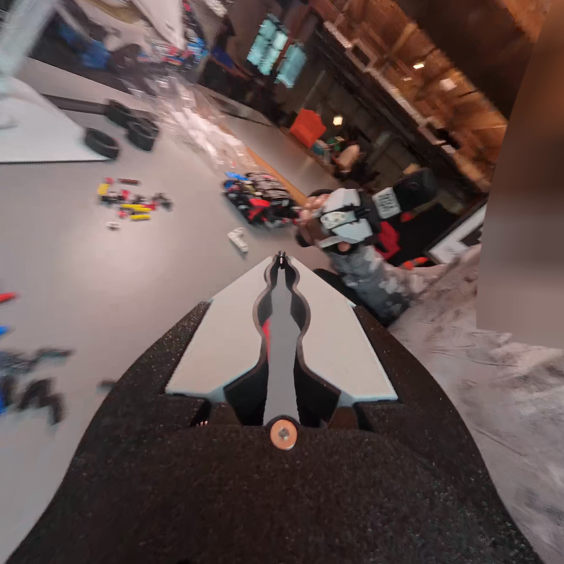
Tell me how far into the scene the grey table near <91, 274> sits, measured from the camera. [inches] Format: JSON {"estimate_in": 8.0}
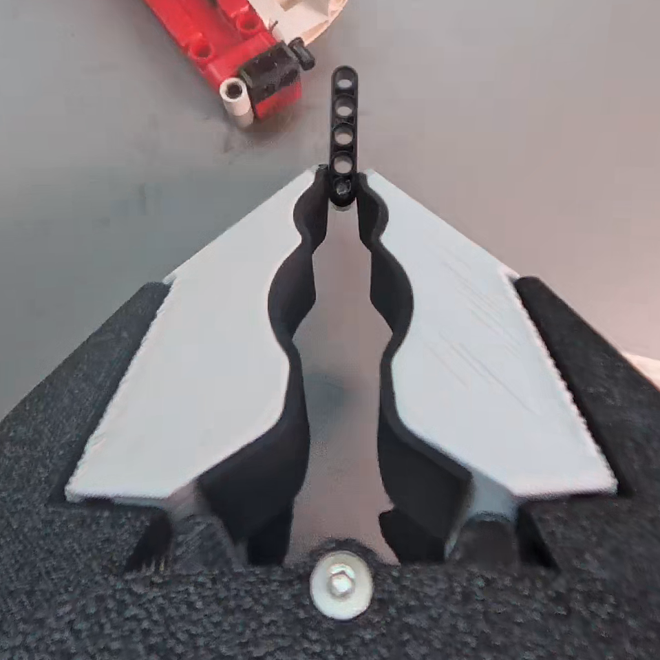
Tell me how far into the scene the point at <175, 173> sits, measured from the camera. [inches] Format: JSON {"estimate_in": 6.4}
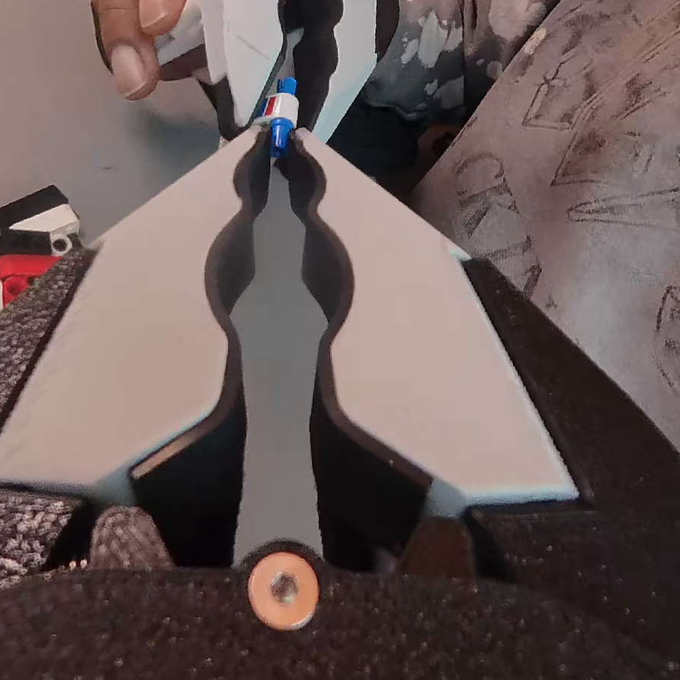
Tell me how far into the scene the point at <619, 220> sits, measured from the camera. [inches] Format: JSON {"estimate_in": 10.3}
